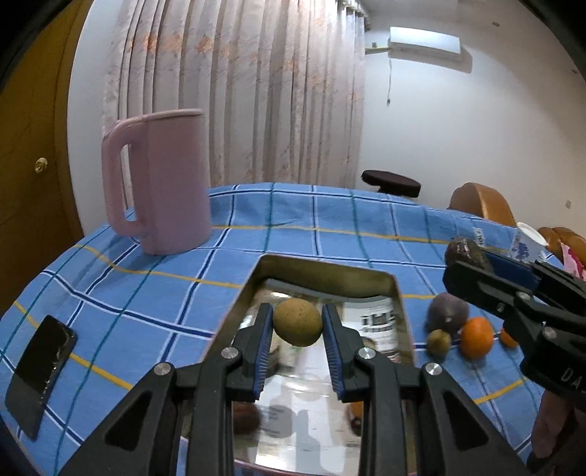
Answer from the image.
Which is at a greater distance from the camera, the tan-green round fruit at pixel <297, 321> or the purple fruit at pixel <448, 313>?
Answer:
The purple fruit.
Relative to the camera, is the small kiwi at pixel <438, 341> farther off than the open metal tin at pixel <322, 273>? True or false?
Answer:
False.
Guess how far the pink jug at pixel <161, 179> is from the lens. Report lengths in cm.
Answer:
Roughly 25.9cm.
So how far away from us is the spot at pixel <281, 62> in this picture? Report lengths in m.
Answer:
Roughly 1.002m.
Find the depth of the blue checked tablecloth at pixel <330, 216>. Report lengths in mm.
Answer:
Roughly 406mm.
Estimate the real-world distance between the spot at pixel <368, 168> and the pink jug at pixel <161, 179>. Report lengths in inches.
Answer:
Roughly 102.7in.
